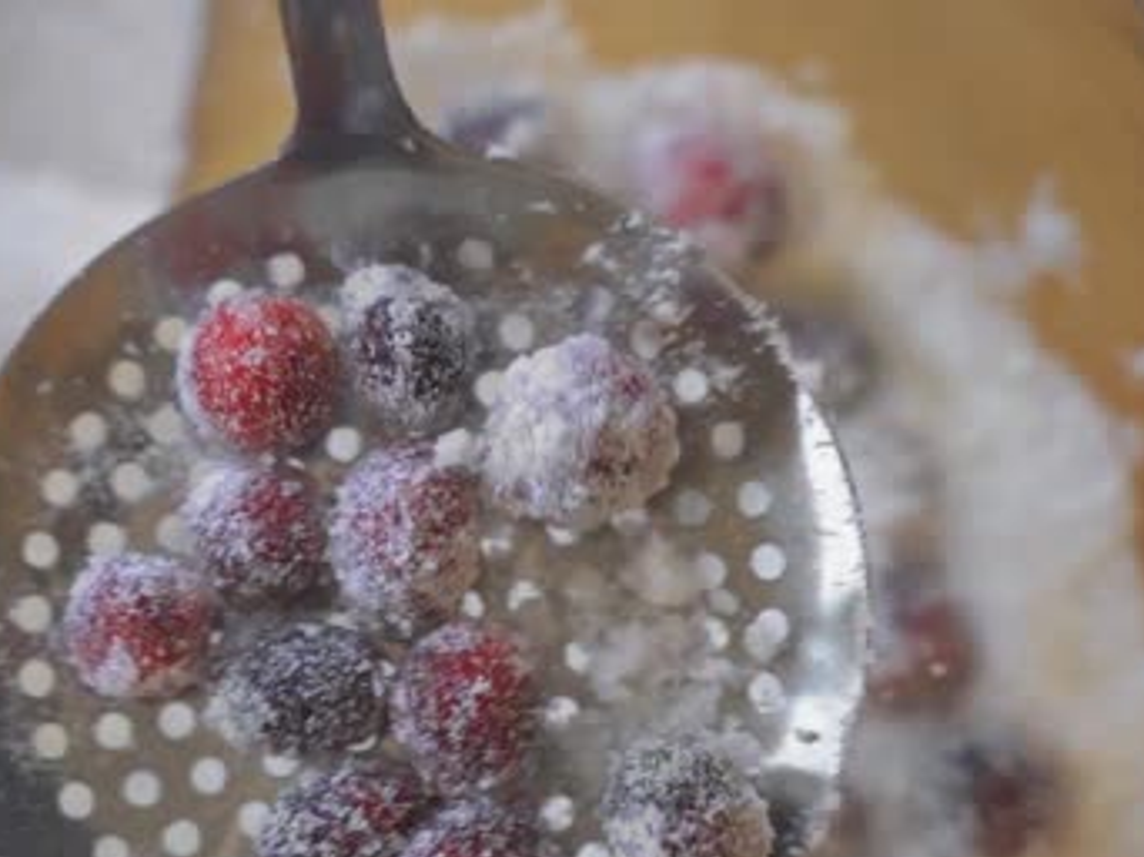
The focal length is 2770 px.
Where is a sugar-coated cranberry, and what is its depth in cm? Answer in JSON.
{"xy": [577, 436], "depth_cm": 27.4}
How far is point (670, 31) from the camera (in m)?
0.34
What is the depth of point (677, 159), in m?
0.34
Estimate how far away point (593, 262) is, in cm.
29.0
